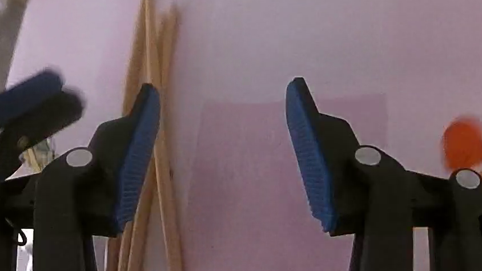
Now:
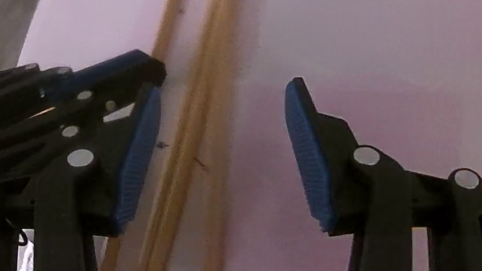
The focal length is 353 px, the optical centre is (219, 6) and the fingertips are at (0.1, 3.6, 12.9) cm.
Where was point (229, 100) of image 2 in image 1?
[185, 114]
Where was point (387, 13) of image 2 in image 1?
[314, 26]
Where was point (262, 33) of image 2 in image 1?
[209, 53]
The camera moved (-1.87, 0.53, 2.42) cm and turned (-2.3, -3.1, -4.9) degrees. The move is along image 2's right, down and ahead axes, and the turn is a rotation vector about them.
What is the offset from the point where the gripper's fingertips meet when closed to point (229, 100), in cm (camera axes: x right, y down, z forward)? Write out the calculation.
Match in image 1: (185, 114)
Lens distortion: too large to triangulate
Depth: about 16.2 cm
Right of the camera = (x - centre x) * depth / focal length = (229 - 219) * 16.2 / 353 = 0.5 cm
Down from the camera = (y - centre y) * depth / focal length = (100 - 6) * 16.2 / 353 = 4.3 cm
From the fingertips = (right, down, depth) - fingertips = (0.5, 4.3, 16.2) - (0.1, 3.6, 12.9) = (0.4, 0.7, 3.3) cm
Is that point where the fingertips would close? no
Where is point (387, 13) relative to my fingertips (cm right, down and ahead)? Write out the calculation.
Match in image 1: (314, 26)
Lens distortion: too large to triangulate
Depth: about 14.2 cm
Right of the camera: about 7.3 cm
Down from the camera: about 0.3 cm
From the fingertips = (right, down, depth) - fingertips = (7.3, 0.3, 14.2) - (0.1, 3.6, 12.9) = (7.2, -3.3, 1.3) cm
Is that point where the fingertips would close? no
